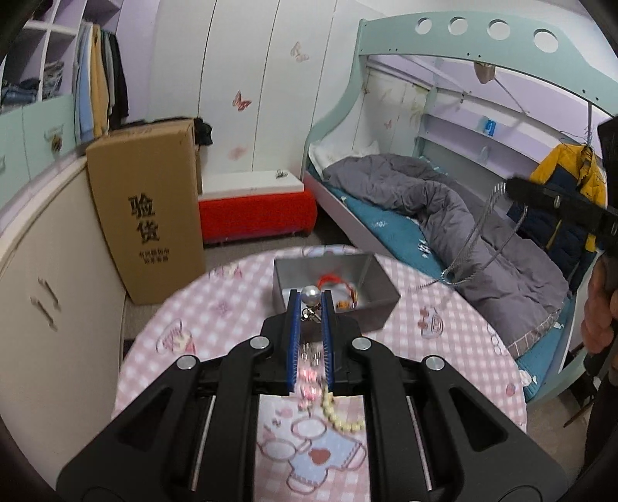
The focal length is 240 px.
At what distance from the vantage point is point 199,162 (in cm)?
112.8

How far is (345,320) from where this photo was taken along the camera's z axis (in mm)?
94

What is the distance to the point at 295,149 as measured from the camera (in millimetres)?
1625

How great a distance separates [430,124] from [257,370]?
7.771 ft

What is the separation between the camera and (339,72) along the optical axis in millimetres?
1381

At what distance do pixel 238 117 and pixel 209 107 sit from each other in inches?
8.15

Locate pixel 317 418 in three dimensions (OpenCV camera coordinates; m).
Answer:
(0.007, 0.188, 0.197)

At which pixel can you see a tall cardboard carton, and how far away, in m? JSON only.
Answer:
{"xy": [149, 209], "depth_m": 0.764}

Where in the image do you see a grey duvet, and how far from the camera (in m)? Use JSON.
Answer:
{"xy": [464, 224], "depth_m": 0.868}

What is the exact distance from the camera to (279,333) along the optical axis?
0.087 meters

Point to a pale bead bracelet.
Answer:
(338, 422)

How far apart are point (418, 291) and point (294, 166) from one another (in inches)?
58.79

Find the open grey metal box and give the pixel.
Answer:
(377, 299)

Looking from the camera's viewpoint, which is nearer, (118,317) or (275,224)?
(118,317)

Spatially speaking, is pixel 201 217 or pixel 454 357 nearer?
pixel 454 357

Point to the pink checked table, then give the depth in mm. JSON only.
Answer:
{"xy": [201, 324], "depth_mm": 269}

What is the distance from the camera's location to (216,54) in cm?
101.9

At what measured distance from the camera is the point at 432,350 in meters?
0.279

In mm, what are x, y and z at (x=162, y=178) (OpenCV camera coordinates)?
(-536, -220, 727)

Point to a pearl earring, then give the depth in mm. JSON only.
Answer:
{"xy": [311, 295], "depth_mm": 125}

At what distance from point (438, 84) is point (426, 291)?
7.119 ft

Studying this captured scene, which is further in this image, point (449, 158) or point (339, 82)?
point (449, 158)

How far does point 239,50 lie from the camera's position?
106.0 cm
